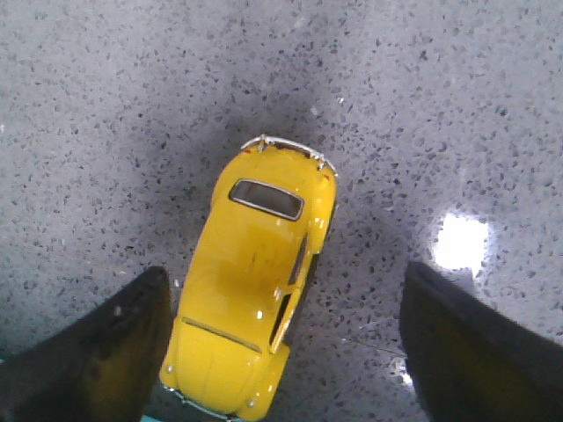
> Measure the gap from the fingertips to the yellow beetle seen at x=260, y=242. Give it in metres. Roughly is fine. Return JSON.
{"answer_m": 0.03}
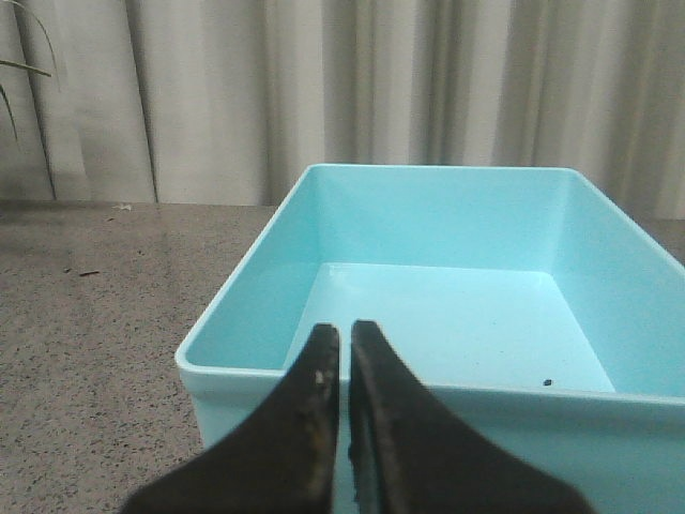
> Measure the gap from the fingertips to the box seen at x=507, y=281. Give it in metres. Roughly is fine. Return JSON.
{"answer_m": 0.39}
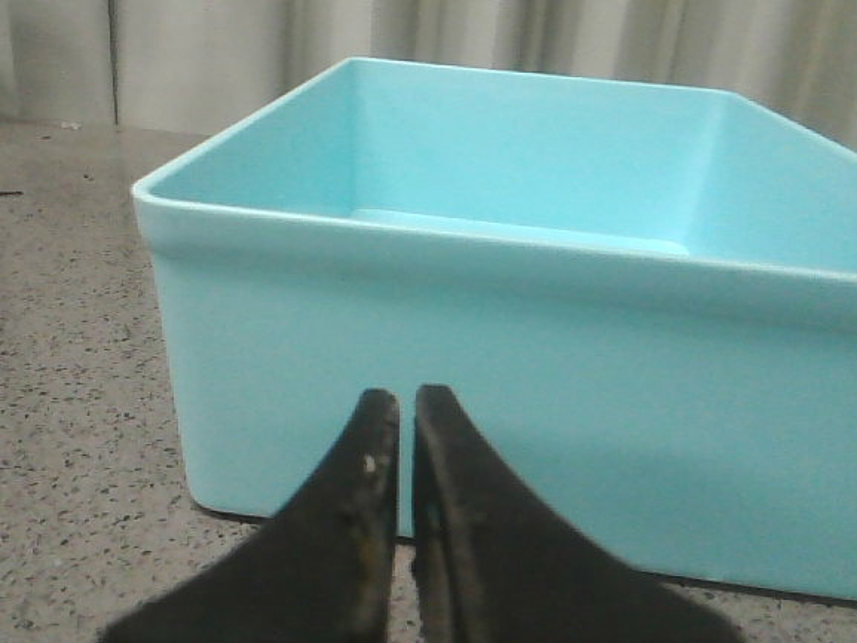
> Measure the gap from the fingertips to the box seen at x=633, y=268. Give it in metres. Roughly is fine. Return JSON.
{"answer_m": 0.08}
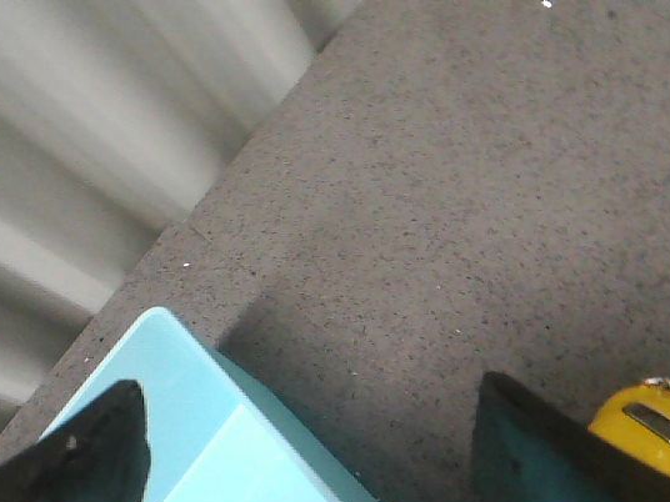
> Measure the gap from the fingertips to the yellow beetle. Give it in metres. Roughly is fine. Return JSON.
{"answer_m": 0.20}
